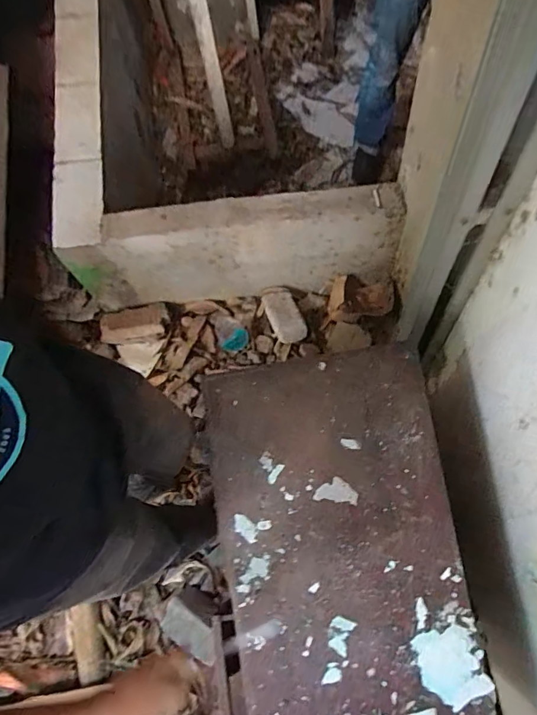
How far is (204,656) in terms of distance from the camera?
1109 mm

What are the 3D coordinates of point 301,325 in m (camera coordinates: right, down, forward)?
(0.132, -0.099, 1.618)

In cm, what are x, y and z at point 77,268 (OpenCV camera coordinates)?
(-56.5, -24.7, 152.5)

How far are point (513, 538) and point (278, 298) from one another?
113.3 cm

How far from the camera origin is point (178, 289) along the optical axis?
66.30 inches

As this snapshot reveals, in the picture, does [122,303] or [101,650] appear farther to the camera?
[122,303]

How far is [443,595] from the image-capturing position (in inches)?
27.89

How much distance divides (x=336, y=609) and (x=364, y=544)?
13.1 centimetres

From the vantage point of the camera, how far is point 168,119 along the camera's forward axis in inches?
98.57

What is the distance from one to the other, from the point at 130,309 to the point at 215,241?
1.502 ft

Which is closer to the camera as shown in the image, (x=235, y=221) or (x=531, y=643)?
(x=531, y=643)

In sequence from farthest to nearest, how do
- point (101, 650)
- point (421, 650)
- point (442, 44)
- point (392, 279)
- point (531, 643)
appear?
1. point (392, 279)
2. point (101, 650)
3. point (442, 44)
4. point (531, 643)
5. point (421, 650)

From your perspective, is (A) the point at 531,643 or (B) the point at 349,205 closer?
(A) the point at 531,643

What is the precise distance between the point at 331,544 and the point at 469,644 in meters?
0.310

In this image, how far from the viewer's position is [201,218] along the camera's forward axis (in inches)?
55.98

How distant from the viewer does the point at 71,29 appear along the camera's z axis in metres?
1.845

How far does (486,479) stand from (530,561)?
0.218m

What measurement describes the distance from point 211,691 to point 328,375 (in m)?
0.969

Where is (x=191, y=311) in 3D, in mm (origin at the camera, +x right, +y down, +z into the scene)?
(-263, -143, 1710)

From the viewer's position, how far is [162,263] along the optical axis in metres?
1.619

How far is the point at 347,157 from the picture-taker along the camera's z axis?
7.415 feet

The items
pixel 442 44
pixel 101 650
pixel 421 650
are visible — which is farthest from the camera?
pixel 101 650

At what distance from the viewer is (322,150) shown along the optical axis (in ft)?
7.831
